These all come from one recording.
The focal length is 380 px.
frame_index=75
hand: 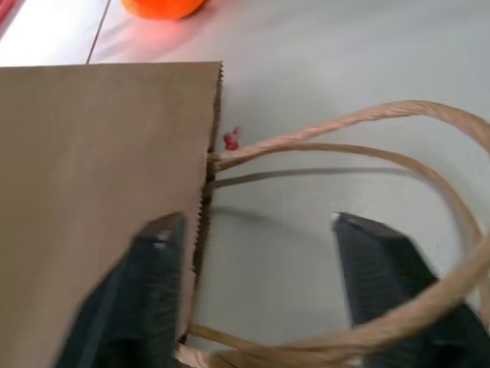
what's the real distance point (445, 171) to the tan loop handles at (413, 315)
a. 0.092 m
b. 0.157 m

a.

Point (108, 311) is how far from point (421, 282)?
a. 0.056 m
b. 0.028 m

a.

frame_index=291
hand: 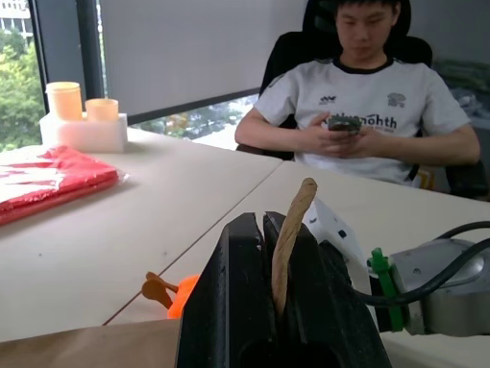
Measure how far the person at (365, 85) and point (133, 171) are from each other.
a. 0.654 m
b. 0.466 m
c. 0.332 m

a.

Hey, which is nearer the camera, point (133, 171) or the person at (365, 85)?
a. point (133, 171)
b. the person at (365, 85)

a.

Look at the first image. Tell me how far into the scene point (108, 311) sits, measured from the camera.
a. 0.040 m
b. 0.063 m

b.

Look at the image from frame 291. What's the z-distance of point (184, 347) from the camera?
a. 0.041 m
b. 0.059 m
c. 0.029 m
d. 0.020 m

b.

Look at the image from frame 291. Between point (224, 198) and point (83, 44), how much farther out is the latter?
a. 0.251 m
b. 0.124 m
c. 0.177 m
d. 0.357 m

a.

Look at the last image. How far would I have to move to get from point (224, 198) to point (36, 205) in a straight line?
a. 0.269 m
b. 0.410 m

a.

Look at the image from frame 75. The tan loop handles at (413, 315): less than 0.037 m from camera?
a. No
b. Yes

a.

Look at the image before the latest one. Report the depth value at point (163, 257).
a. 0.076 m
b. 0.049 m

a.

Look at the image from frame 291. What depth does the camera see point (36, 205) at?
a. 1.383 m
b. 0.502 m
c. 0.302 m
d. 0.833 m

b.

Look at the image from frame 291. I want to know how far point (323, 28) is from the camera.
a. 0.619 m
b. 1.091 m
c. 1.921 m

b.

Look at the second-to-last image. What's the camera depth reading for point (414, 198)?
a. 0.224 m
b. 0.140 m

b.

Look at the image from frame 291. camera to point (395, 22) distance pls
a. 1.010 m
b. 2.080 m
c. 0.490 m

a.

